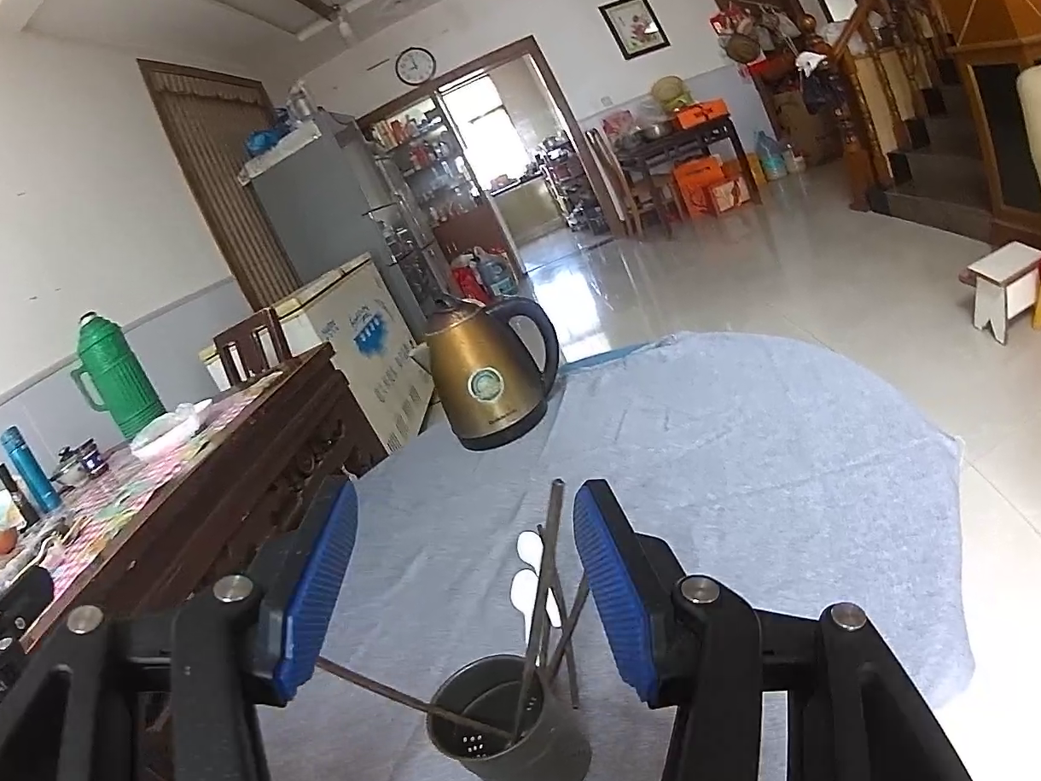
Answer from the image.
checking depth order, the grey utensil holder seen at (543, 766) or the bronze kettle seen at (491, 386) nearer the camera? The grey utensil holder.
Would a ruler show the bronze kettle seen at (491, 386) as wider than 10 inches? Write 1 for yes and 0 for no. 0
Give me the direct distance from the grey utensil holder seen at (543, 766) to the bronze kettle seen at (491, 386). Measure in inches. 21.8 inches.
